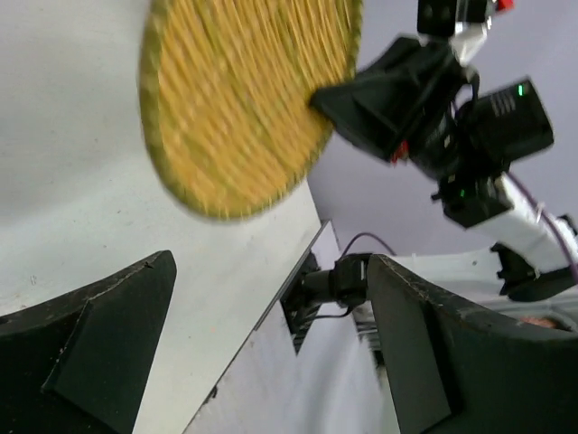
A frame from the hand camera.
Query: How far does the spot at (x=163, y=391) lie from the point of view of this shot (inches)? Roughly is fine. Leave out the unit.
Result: 13
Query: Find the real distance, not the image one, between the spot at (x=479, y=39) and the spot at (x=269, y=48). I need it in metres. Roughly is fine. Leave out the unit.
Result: 0.20
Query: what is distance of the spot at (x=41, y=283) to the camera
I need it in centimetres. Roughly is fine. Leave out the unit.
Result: 26
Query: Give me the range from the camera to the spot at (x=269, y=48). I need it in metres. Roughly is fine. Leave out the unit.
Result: 0.20
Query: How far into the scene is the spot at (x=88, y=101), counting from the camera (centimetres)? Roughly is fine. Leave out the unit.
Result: 33
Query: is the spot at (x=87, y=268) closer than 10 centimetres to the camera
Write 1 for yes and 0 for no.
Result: 0
